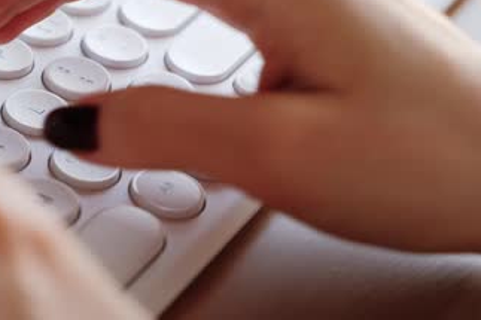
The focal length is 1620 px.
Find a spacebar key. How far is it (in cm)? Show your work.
Position in the image: (124, 240)
Edge pixels: (81, 229), (160, 250)
Apparent span = sqrt((160 - 81)^2 + (250 - 229)^2) = 82 px
Real span ≈ 1.6 cm
Depth = focal length * real span / apparent span = 1620 * 1.6 / 82 = 31.6 cm
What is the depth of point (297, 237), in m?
0.34
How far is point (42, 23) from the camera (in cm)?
36.3
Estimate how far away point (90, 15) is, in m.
0.37
